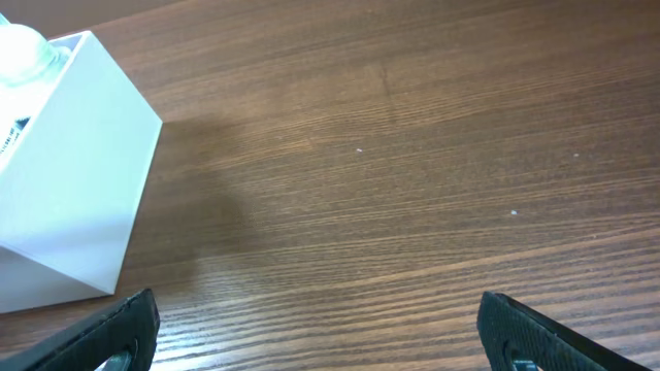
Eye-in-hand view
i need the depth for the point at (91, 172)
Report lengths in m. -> 0.239
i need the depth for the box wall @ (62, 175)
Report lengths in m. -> 0.214
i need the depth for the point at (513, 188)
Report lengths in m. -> 0.229
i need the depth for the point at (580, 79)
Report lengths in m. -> 0.275
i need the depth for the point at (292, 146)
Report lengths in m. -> 0.293
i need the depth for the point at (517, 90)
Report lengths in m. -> 0.281
